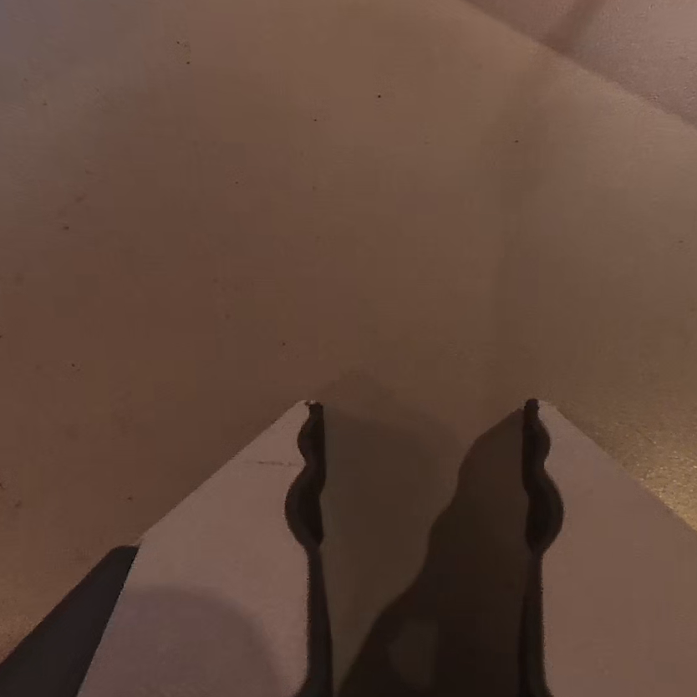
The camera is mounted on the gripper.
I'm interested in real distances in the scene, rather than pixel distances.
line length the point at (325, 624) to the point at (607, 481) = 0.051 m.
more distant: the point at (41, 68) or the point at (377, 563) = The point at (41, 68).
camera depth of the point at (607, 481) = 0.100 m.
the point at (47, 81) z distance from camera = 0.206 m.
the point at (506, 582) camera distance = 0.137 m.
